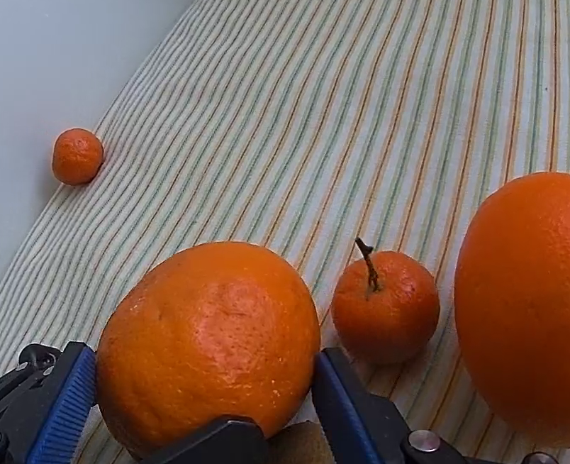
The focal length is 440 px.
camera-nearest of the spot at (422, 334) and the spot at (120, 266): the spot at (422, 334)
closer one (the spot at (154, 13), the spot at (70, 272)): the spot at (70, 272)
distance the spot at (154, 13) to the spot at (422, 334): 31.4cm
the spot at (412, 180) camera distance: 16.4cm
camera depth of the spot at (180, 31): 29.7cm
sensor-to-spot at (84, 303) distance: 19.7cm
